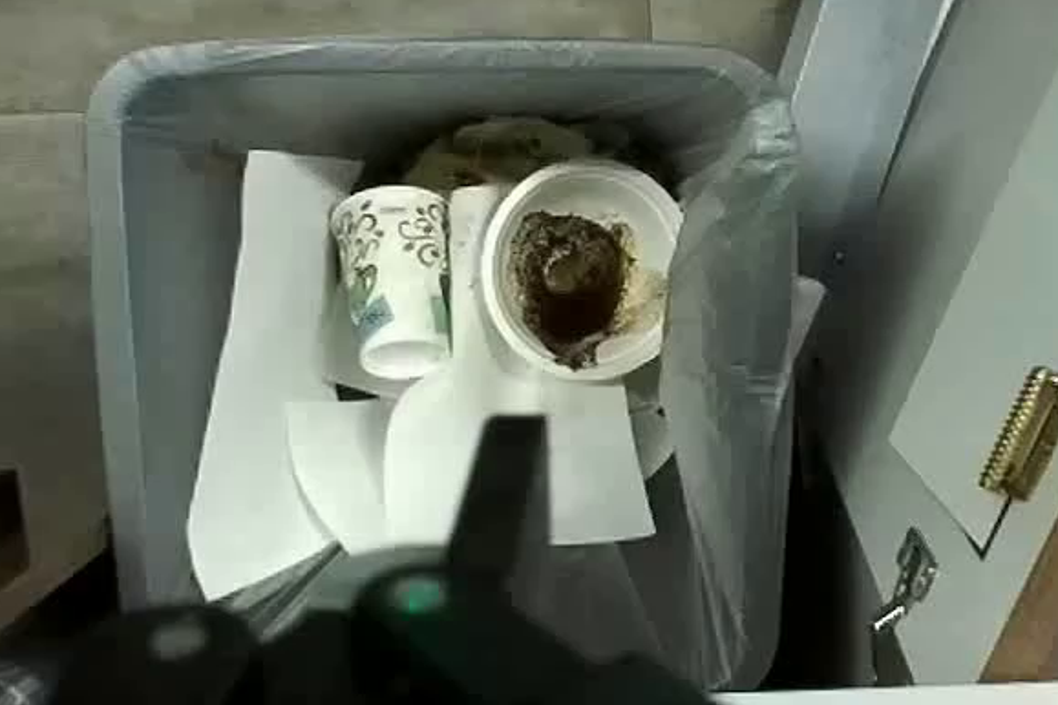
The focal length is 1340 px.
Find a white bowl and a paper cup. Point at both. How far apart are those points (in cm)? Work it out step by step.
White bowl: at (598, 190), depth: about 96.6 cm
Paper cup: at (388, 221), depth: about 92.6 cm
Difference in the image plane: about 14.6 cm
Depth difference = 96.6 - 92.6 = 4.0 cm
Straight-line distance = sqrt(difference in the image plane^2 + depth difference^2) = sqrt(14.6^2 + 4.0^2) = 15.1 cm
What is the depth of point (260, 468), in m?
0.892
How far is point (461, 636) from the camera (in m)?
0.110
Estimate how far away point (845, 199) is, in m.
1.138
